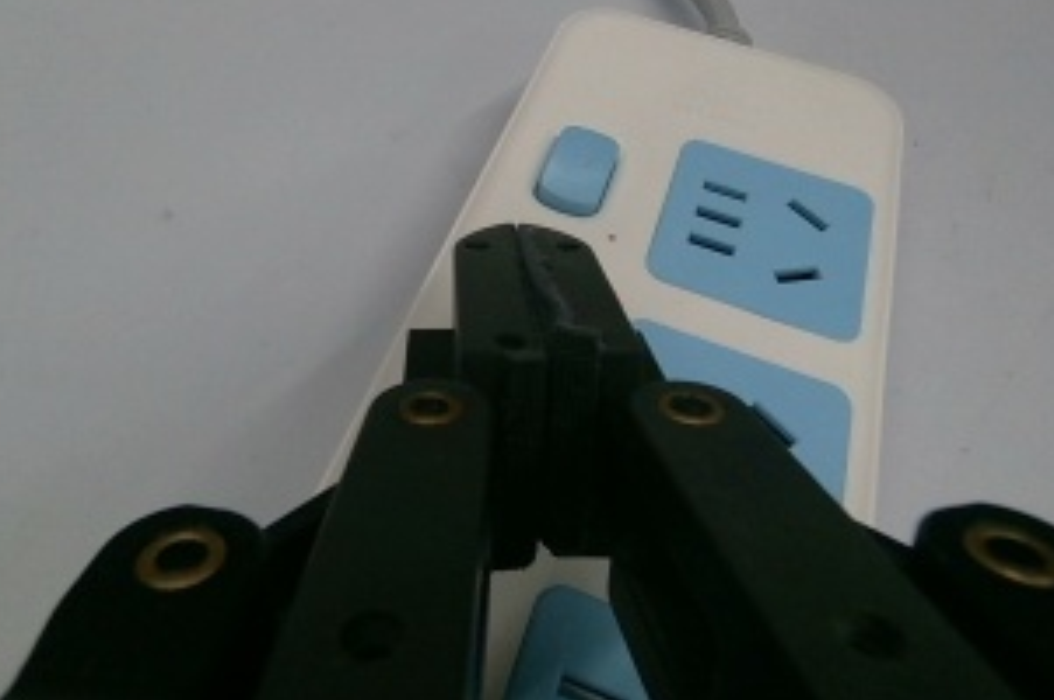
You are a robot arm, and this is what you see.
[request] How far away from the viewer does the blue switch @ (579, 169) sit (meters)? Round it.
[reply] Maybe 0.13 m.
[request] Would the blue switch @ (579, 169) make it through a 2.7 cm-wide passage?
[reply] Yes
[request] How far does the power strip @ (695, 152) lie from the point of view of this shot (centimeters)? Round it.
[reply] Maybe 14 cm.
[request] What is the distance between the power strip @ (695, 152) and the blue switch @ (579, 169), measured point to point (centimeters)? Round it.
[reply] roughly 2 cm
